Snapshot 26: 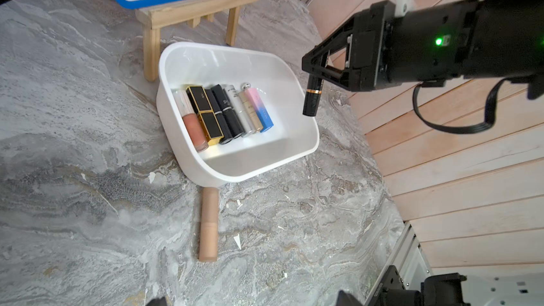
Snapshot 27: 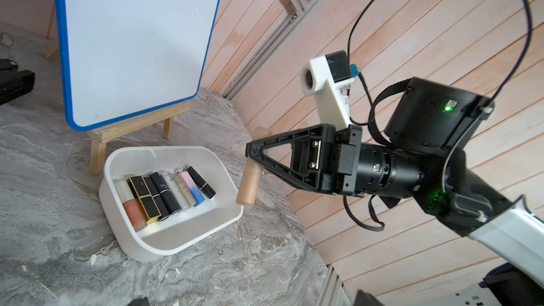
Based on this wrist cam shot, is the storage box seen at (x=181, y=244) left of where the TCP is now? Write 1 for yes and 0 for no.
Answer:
1
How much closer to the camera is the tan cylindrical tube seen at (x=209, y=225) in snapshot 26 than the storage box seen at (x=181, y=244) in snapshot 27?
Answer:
5.0 cm
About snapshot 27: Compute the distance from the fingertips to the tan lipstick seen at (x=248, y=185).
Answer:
14.0 cm
